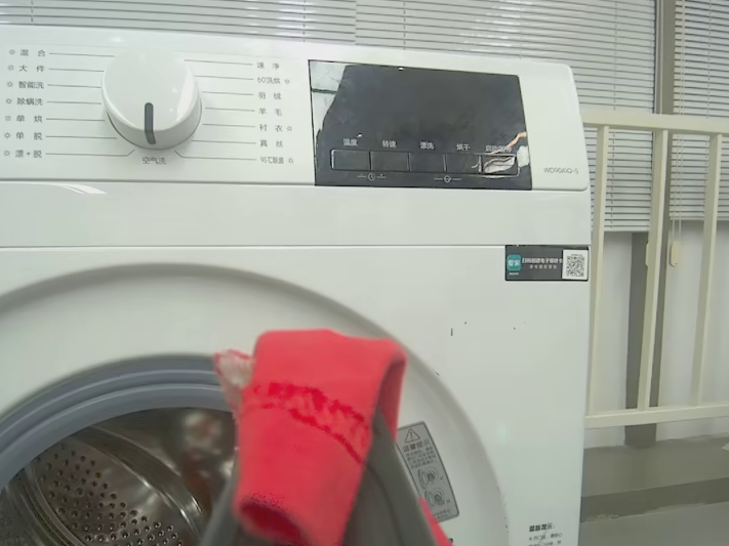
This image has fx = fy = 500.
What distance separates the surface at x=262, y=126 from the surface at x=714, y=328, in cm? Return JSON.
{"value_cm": 174.8}

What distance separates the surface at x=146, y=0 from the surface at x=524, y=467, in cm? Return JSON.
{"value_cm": 128.4}

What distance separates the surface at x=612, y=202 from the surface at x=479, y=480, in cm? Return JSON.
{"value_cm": 134.3}

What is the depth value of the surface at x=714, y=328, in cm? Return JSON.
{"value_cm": 160.9}

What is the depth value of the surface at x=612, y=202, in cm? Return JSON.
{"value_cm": 150.3}

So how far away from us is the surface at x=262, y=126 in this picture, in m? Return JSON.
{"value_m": 0.311}

